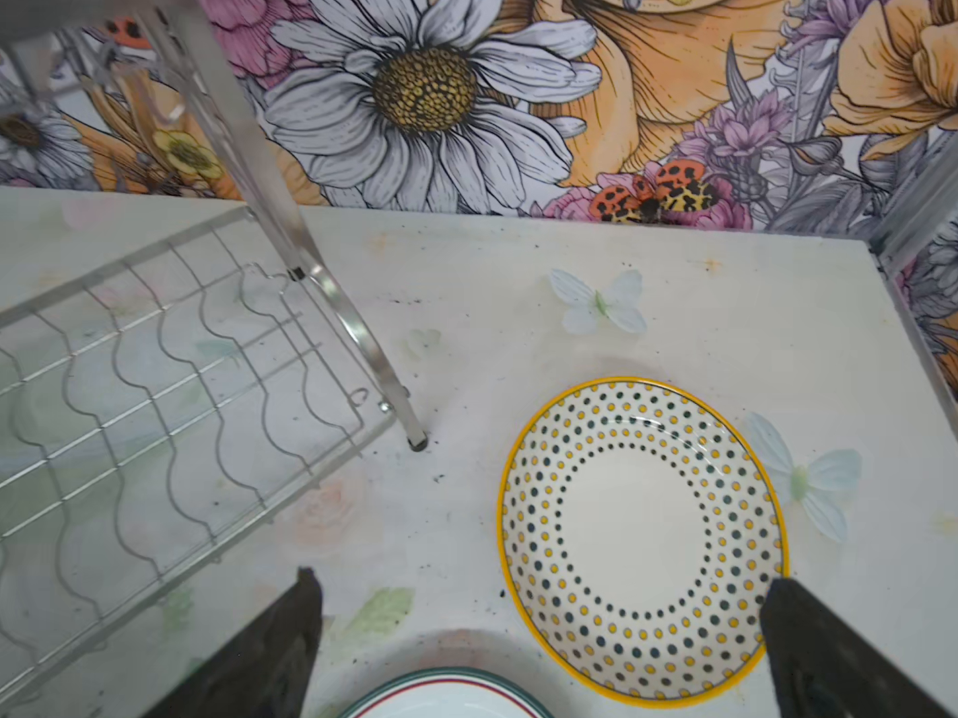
the dotted plate near (641, 543) along-axis offset from the fingertips: 18.2 centimetres
fingertip-to-dotted plate near (641, 543) lateral offset: right 7.2 centimetres
